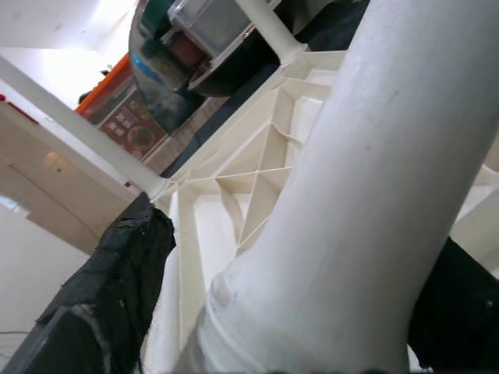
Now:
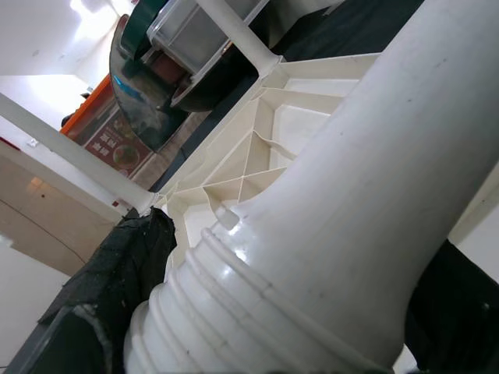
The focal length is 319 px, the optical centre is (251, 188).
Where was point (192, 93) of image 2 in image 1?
[210, 78]
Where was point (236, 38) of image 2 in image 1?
[259, 22]
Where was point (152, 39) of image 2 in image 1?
[173, 19]
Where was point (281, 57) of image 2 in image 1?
[306, 45]
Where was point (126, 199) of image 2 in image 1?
[137, 182]
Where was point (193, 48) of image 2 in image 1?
[214, 31]
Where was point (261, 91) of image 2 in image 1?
[282, 81]
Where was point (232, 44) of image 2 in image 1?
[255, 29]
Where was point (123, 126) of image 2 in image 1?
[139, 107]
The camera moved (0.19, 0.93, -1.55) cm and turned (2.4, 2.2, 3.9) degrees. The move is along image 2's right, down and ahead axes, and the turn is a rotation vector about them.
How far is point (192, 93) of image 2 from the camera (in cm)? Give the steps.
In image 1: (210, 78)
Lens distortion: small
Without the rotation = (210, 78) rotated by (-2.4, -2.2, -3.9) degrees = (191, 96)
Shift in y = 96 - 93 = 3 px, too small to triangulate
Depth by eye ~ 78.8 cm
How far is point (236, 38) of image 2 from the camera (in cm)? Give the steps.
In image 1: (259, 22)
Lens distortion: small
Without the rotation = (259, 22) rotated by (-2.4, -2.2, -3.9) degrees = (236, 39)
Shift in y = 39 - 38 = 1 px, too small to triangulate
Depth by eye ~ 53.1 cm
